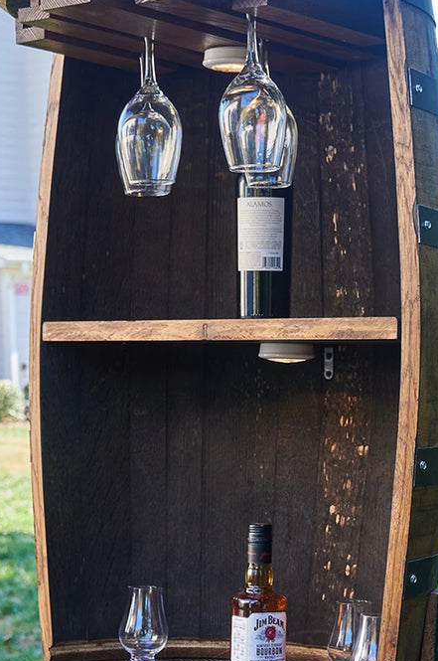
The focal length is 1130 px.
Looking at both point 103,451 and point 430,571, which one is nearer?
point 430,571

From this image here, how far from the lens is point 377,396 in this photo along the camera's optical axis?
6.81ft

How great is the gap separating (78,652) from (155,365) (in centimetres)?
57

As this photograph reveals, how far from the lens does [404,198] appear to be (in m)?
1.66

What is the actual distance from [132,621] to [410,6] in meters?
1.12

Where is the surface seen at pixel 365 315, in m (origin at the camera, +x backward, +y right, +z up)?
(-2.08, 0.27, 0.03)

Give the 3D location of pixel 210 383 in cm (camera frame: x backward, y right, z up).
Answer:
(-226, -2, -11)

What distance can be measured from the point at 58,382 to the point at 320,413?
0.50 m

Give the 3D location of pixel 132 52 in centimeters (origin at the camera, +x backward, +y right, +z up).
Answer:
(-203, -15, 49)

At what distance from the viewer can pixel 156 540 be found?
223cm

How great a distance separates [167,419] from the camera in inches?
88.9

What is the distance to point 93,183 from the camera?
215 centimetres

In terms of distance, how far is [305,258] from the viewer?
2.17m

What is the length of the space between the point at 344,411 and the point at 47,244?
63 centimetres

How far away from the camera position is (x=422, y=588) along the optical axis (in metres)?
1.69

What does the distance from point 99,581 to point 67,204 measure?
71 cm

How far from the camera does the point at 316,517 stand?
2.16 meters

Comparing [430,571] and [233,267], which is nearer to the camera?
[430,571]

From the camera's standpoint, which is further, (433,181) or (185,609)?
(185,609)

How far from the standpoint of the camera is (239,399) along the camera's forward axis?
2241 millimetres

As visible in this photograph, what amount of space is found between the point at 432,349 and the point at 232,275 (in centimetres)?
65
